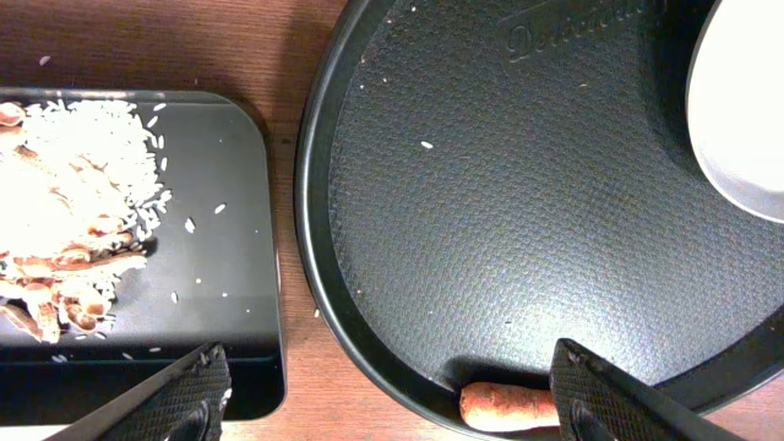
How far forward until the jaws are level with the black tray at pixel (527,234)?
5.8 inches.
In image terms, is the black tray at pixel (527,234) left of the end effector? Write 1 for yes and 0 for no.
0
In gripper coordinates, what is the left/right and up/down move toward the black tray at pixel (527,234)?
Right 3.3 inches and down 1.7 inches.
